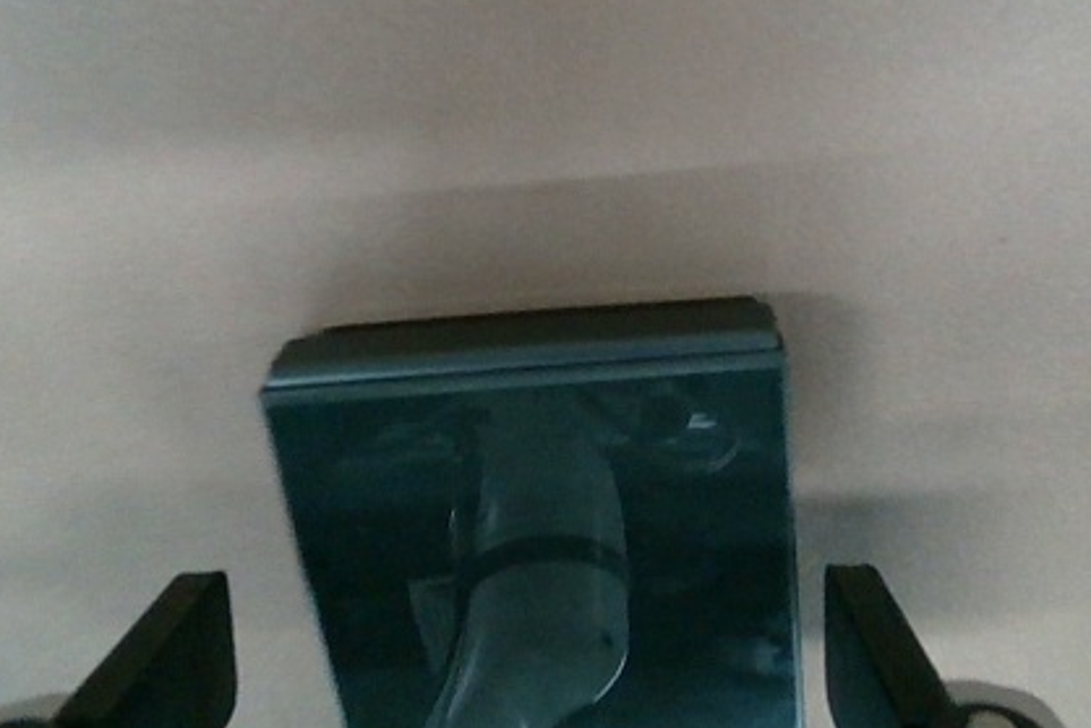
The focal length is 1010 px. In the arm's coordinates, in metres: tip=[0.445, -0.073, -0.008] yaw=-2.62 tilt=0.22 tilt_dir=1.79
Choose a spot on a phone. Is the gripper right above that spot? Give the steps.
Phone: pixel (536, 583)
Going straight down, the gripper lands at: (529, 588)
Error right in the image ≈ 0.004 m
Error up in the image ≈ 0.015 m
Image right, in the arm's axes = (cos(yaw), sin(yaw)) = (cos(-2.62), sin(-2.62)) = (-0.867, -0.498)
Image up, in the arm's axes = (-sin(yaw), cos(yaw)) = (0.498, -0.867)
Move = error right × image right + error up × image up = 0.004 × (-0.867, -0.498) + 0.015 × (0.498, -0.867) = (0.004, -0.015) m
Goal = tip + move = (0.445, -0.073) + (0.004, -0.015) = (0.449, -0.088) m
Length of the move = √(0.004² + (-0.015)²) = 0.016 m
Lined up (within 0.02 m)? 0.016 < 0.02, so yes
